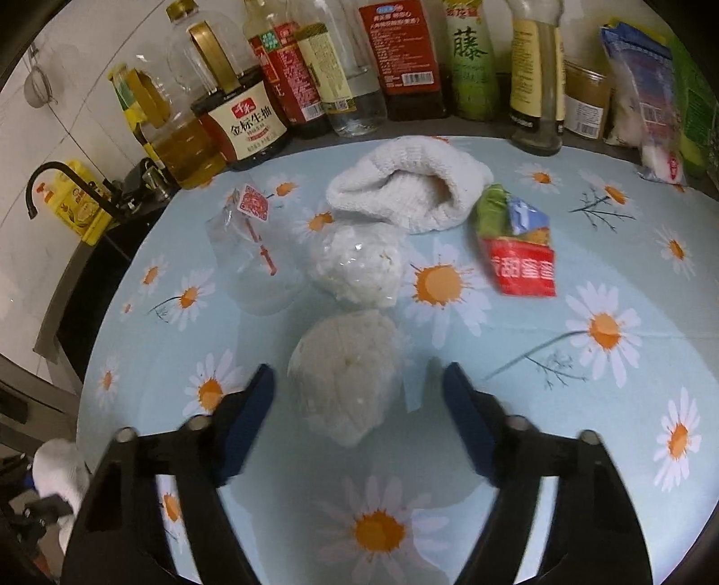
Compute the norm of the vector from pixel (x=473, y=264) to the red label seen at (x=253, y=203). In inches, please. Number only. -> 5.1
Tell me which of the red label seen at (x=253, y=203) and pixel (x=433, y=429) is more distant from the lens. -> red label seen at (x=253, y=203)
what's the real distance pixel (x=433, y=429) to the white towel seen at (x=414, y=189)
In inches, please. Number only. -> 5.1
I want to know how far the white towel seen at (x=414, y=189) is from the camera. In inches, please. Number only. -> 6.0
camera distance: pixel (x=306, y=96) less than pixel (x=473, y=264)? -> Nope.
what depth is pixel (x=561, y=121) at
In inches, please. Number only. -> 5.7
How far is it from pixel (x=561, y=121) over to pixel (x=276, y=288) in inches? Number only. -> 10.6
